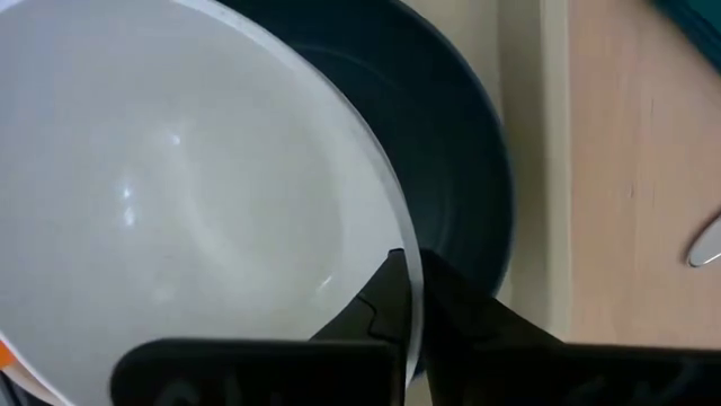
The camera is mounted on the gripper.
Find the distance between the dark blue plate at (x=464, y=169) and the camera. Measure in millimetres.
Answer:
Somewhere near 155mm.
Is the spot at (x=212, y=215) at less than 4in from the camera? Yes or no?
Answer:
no
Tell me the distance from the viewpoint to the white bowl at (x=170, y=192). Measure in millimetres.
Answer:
Roughly 148mm from the viewpoint.
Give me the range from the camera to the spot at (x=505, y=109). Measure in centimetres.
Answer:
Approximately 16.5cm.
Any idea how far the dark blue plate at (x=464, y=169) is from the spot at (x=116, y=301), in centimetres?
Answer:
roughly 15.3cm
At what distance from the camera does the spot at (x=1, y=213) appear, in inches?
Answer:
About 5.0in.
